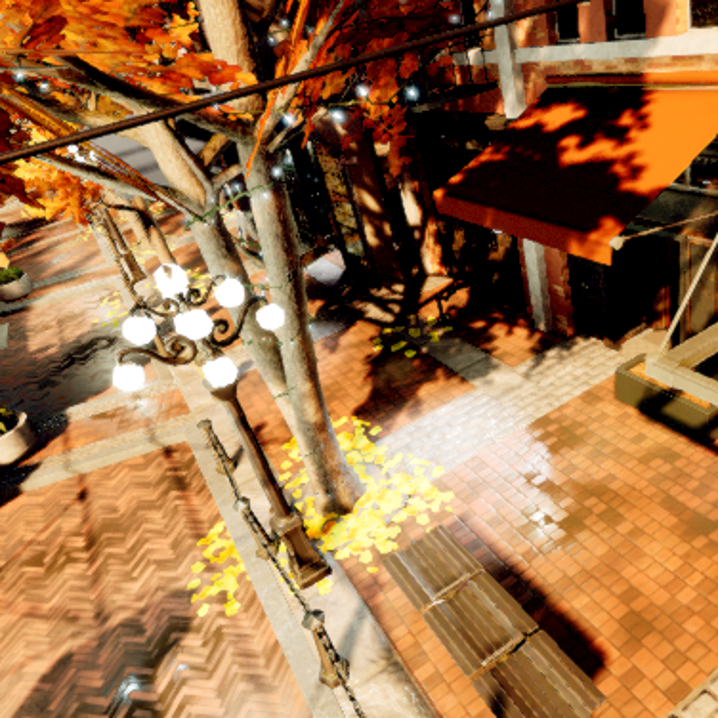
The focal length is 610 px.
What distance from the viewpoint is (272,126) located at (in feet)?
15.3

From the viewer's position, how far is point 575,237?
18.0ft

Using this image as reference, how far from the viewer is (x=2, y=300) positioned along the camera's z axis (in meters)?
19.4

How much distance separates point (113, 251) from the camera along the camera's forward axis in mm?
20722

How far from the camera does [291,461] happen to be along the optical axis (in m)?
8.87

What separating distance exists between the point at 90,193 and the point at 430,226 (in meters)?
7.43

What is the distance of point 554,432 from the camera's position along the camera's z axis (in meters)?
7.72

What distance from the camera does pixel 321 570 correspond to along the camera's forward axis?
22.1 ft

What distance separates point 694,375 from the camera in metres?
3.40

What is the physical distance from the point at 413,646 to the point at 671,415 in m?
4.06

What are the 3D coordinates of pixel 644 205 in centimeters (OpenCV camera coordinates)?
(254, -136, 515)

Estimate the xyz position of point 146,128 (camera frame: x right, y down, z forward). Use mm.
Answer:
(-1893, -2100, 6064)

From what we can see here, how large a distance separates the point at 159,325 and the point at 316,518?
28.3 ft

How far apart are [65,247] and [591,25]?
73.2 feet

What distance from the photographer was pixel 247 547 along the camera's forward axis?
758 cm

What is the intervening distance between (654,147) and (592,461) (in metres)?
3.59

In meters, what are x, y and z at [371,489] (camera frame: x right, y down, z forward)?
(0.20, 1.68, 7.77)

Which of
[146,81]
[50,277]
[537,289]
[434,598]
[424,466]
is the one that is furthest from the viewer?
[50,277]

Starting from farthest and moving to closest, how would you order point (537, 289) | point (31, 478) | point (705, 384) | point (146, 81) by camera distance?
point (31, 478), point (537, 289), point (146, 81), point (705, 384)

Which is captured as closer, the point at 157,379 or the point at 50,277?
the point at 157,379

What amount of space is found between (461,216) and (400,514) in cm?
363

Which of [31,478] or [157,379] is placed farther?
[157,379]

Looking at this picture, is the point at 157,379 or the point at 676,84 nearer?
the point at 676,84
